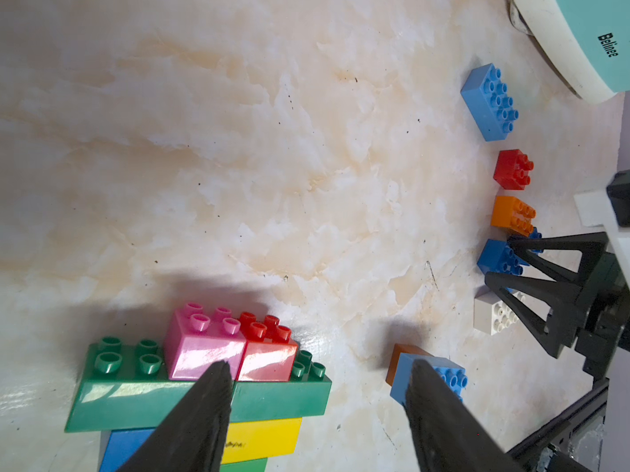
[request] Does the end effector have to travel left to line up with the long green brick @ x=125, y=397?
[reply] Yes.
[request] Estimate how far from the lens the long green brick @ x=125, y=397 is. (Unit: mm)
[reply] 122 mm.
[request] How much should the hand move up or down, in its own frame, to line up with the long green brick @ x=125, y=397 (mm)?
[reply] Down: 31 mm.
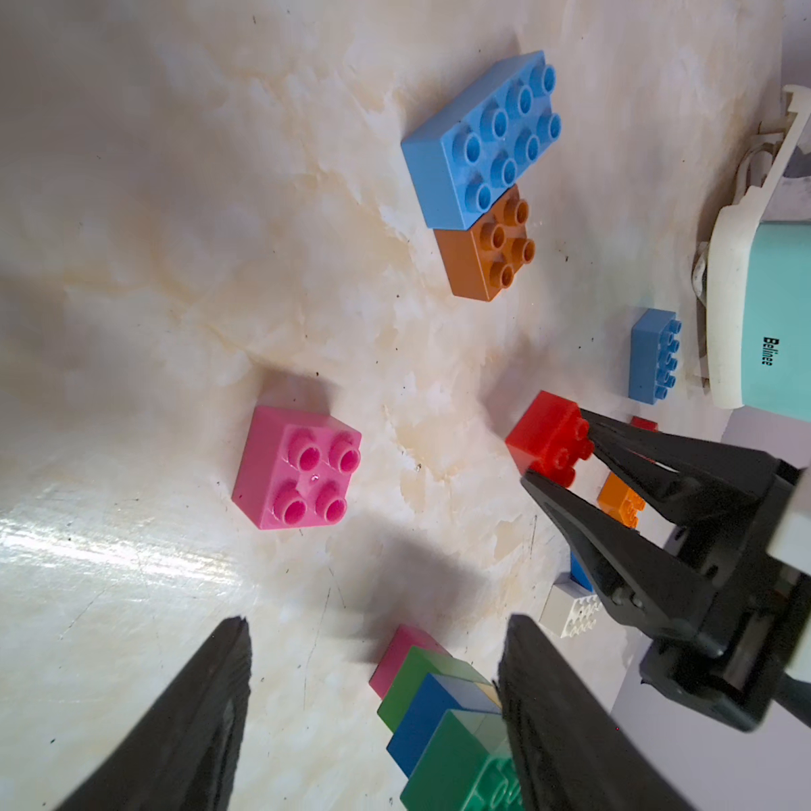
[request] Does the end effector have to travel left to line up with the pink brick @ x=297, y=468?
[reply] Yes.
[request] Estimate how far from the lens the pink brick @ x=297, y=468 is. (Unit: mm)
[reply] 130 mm.
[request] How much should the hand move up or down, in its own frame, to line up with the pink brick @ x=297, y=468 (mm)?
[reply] Up: 11 mm.
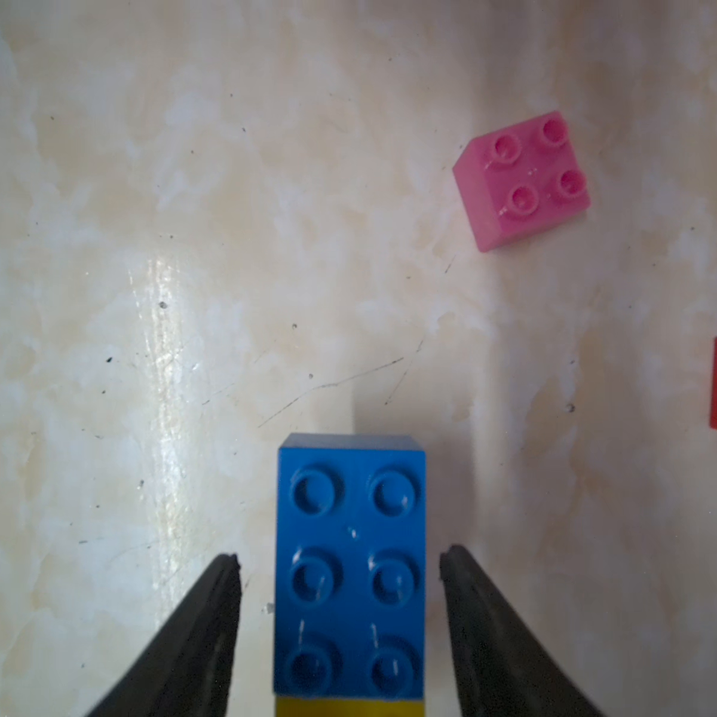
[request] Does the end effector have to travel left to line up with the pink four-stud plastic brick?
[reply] No.
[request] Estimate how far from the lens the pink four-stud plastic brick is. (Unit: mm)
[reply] 127 mm.
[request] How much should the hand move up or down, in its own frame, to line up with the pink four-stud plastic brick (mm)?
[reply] Up: 76 mm.
